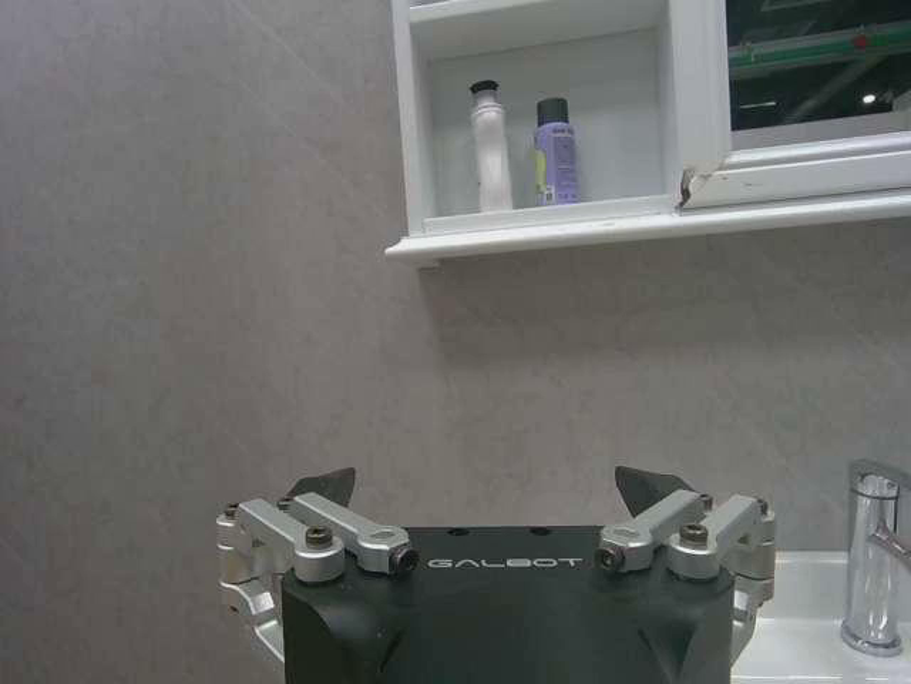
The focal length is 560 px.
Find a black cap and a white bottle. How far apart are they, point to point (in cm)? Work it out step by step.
Black cap: at (555, 107), depth ≈ 57.6 cm
White bottle: at (488, 114), depth ≈ 58.0 cm
Offset in the image plane ≈ 6.9 cm
Depth offset = 58.0 − 57.6 = 0.4 cm
Distance = √(offset in the image plane² + depth offset²) = √(6.9² + 0.4²) = 6.9 cm
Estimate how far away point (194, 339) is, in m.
0.729
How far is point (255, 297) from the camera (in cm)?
71.2
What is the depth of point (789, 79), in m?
0.552
